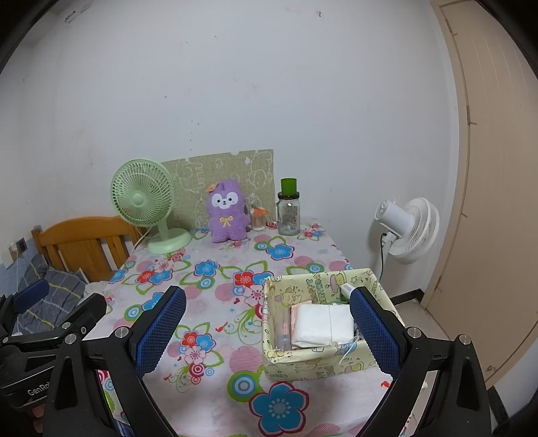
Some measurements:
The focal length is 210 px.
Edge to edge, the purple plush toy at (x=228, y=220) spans 130 mm.
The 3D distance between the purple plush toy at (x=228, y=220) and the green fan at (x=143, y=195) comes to 291 mm.
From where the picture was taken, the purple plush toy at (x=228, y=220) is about 678 mm away.
